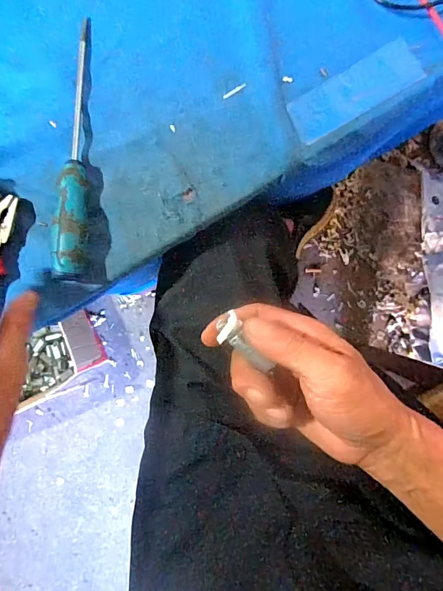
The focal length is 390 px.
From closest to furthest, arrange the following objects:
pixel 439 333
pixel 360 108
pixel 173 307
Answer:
pixel 360 108, pixel 173 307, pixel 439 333

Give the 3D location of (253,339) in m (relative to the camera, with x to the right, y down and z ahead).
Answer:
(0.021, 0.029, 0.265)

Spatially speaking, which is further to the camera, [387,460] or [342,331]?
[342,331]

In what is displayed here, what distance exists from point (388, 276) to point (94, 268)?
30.37 inches

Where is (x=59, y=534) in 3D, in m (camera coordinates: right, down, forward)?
(-0.417, 0.613, 1.003)

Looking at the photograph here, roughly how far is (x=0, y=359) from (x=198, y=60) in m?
0.311

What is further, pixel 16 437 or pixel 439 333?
pixel 16 437

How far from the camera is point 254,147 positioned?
1.161 feet

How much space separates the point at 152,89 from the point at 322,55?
0.510ft

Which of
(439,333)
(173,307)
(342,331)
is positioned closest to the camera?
(173,307)

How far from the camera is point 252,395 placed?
269 millimetres

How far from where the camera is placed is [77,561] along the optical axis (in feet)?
3.257

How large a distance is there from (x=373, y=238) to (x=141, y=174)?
2.392ft

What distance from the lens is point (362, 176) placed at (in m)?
0.959

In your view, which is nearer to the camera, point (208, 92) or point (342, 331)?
point (208, 92)

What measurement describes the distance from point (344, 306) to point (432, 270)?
0.675 feet

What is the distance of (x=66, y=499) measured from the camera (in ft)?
3.302

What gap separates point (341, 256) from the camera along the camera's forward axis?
971mm

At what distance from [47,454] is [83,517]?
7.19 inches

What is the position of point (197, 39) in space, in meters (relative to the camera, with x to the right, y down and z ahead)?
(-0.023, -0.238, 0.361)

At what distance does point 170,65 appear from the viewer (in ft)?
1.194

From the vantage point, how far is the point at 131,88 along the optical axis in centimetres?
36.8

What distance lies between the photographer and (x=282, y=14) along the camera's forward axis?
353mm
